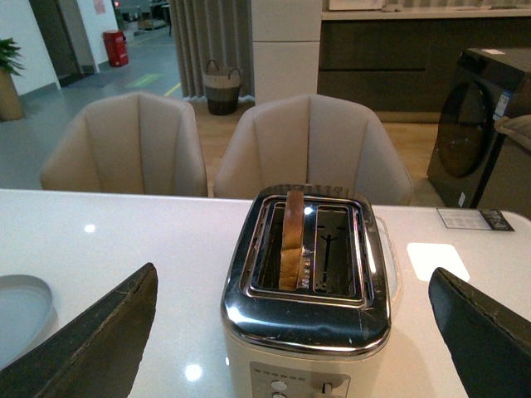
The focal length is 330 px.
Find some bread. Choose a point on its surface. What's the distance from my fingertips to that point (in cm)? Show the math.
Where the fingertips would meet: at (291, 276), depth ≈ 10.0 cm
Bread: at (290, 239), depth ≈ 31.5 cm
Forward = object depth - fingertip depth = 31.5 - 10.0 = 21.5 cm
Right of the fingertips ≈ 1.6 cm
Down from the fingertips ≈ 1.2 cm
Straight-line distance = sqrt(forward^2 + right^2 + down^2) = sqrt(21.5^2 + 1.6^2 + 1.2^2) = 21.6 cm
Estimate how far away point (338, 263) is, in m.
0.444
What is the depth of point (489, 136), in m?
1.623
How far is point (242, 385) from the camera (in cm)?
30.6
